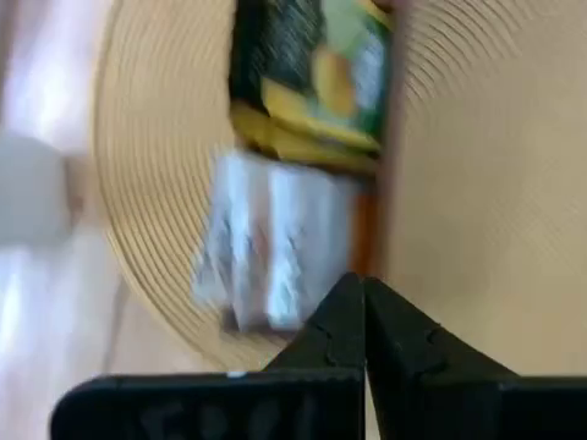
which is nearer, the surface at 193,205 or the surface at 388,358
the surface at 388,358

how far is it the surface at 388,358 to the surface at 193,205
~20.2 centimetres

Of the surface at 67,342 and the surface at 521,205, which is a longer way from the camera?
the surface at 67,342

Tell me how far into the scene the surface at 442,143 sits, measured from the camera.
~22.0 centimetres

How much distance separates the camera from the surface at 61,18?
~27.1 centimetres

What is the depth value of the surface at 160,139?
~25.9 centimetres

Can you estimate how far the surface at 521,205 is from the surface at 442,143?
~5.7 centimetres

